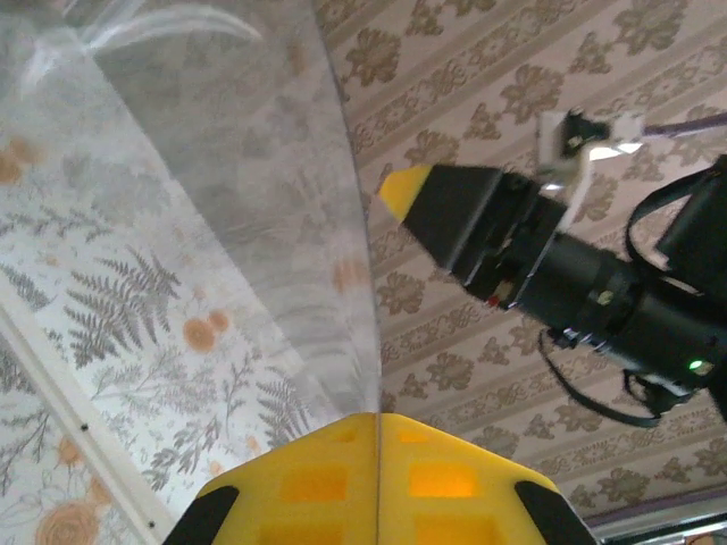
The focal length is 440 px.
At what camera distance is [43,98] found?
45.7 cm

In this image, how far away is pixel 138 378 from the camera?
0.399 meters

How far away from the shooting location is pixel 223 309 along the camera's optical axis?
21.28 inches

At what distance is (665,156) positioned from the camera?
51.5cm

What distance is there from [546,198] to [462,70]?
0.358m

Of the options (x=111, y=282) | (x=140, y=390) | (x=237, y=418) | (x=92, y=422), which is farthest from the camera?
(x=237, y=418)

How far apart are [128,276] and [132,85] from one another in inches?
11.93

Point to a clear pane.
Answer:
(285, 227)

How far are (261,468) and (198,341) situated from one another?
1.467ft

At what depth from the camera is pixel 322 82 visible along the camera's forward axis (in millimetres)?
566

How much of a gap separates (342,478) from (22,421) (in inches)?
13.61

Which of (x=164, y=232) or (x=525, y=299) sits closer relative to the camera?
(x=525, y=299)

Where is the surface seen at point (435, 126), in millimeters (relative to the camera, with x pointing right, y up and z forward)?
(85, 183, 551)

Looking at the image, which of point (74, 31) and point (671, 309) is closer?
point (671, 309)

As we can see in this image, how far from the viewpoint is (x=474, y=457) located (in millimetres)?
71

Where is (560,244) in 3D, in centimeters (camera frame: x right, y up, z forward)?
(11.0, 1.6, 25.0)

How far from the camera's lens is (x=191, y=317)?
1.604 feet

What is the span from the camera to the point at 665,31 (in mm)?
477
